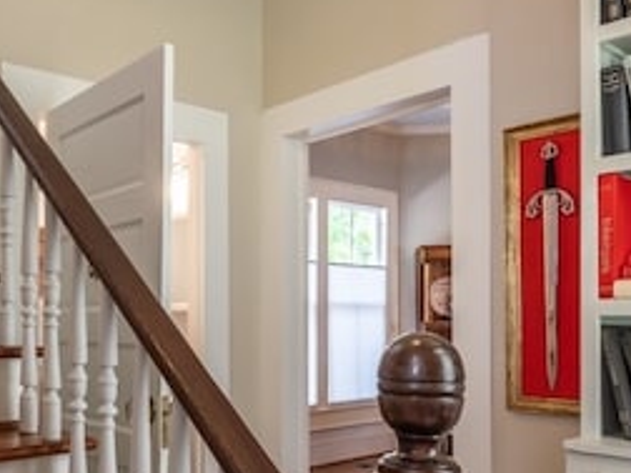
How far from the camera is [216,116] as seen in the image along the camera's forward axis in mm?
3147

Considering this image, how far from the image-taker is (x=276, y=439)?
3069mm

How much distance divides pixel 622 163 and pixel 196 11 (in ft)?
6.40

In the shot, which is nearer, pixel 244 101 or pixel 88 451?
pixel 88 451

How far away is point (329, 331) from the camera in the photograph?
5945 mm

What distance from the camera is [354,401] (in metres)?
6.17

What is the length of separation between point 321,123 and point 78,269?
180 centimetres

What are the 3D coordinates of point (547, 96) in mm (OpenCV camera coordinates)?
(689, -411, 2421)

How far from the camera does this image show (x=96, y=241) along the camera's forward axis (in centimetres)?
139

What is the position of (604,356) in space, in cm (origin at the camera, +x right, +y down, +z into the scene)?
(71, 32, 189)

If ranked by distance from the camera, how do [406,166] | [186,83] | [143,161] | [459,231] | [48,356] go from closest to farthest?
[48,356] → [143,161] → [459,231] → [186,83] → [406,166]

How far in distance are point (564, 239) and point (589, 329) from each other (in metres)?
0.48

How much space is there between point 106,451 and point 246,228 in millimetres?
1896

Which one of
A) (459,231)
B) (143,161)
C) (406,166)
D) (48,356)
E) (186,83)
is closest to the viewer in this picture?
(48,356)

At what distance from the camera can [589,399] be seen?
1898mm

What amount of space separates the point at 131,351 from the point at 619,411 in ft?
4.47

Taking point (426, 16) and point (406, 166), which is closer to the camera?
point (426, 16)

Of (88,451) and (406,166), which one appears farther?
(406,166)

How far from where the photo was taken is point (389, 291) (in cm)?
653

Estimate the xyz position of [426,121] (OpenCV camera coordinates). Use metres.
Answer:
(0.82, -0.87, 6.00)

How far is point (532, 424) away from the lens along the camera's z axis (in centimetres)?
231

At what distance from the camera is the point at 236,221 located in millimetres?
3181

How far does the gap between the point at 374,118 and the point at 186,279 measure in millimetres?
1137
